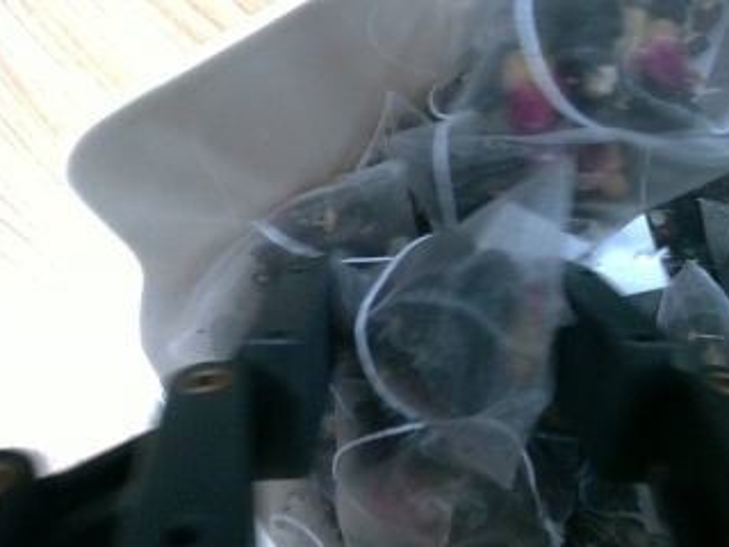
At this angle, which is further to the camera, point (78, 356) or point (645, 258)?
point (78, 356)

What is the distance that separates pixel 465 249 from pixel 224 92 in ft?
0.15

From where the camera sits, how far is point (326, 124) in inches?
4.00

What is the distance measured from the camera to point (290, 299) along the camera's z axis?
0.08 m

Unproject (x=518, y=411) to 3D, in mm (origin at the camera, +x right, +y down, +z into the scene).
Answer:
(23, 20, 72)

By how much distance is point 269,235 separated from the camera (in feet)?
0.30

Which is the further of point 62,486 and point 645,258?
point 645,258

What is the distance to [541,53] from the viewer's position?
8.0 cm

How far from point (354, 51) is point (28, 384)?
15.1 centimetres

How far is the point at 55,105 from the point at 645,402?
215mm

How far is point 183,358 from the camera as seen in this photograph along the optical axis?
3.85 inches

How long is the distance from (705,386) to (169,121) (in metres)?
0.08

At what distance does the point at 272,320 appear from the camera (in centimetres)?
7.5

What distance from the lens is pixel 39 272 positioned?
0.572 feet

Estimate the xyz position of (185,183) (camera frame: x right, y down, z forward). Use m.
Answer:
(-0.032, -0.016, 0.089)

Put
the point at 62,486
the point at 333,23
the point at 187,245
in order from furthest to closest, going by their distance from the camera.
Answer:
the point at 187,245
the point at 333,23
the point at 62,486

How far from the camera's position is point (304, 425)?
7.2cm
